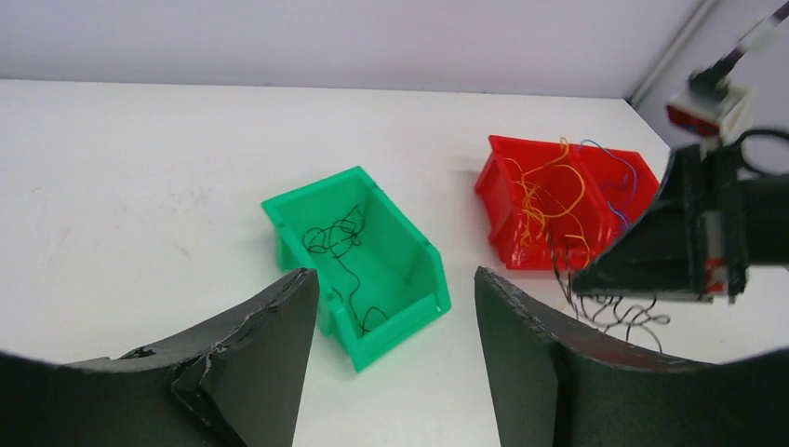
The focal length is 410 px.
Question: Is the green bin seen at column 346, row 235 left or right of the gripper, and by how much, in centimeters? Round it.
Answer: 6 centimeters left

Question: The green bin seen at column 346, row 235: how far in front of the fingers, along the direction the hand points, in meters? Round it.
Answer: 0.22 meters

